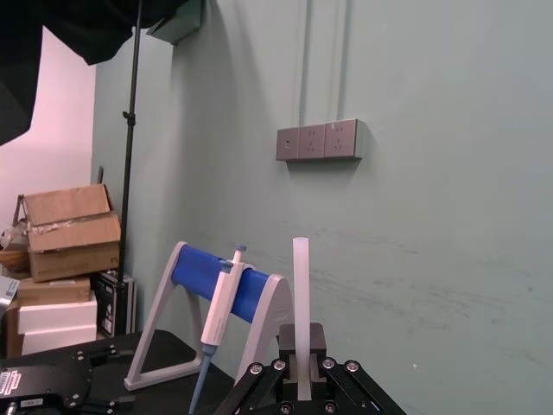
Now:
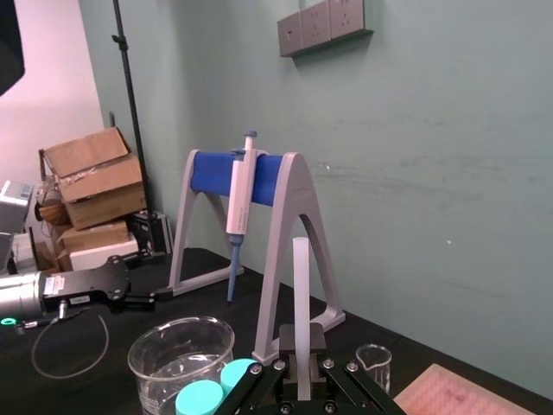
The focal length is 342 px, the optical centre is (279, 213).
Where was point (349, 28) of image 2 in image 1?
[341, 152]
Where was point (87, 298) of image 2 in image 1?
[40, 401]
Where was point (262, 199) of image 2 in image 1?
[241, 312]
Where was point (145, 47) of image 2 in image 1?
[150, 119]
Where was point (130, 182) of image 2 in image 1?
[105, 241]
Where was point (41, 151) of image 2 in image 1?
[21, 197]
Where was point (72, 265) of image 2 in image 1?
[18, 322]
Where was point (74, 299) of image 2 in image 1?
[26, 401]
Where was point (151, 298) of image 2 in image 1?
[110, 408]
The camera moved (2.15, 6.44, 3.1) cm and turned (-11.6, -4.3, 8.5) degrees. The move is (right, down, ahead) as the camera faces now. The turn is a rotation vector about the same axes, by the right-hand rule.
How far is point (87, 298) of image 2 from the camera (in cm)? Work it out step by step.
In image 1: (40, 401)
Lens distortion: small
Without the rotation = (40, 401) rotated by (11.6, 4.3, -8.5) degrees = (116, 340)
Disparity in y = 340 - 298 = 42 px
Pixels from centre = 340 - 213 = 127 px
Depth = (focal length × move down - pixels from centre × move ahead) / disparity = (342 × 6.44 - 127 × 3.1) / 42 = (2202.48 - 393.7) / 42 = 1808.78 / 42 = 43.1 cm
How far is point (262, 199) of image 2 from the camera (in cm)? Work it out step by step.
In image 1: (241, 312)
Lens distortion: small
Without the rotation = (241, 312) rotated by (11.6, 4.3, -8.5) degrees = (277, 243)
Disparity in y = 243 - 199 = 44 px
Pixels from centre = 243 - 213 = 30 px
Depth = (focal length × move down - pixels from centre × move ahead) / disparity = (342 × 6.44 - 30 × 3.1) / 44 = (2202.48 - 93) / 44 = 2109.48 / 44 = 47.9 cm
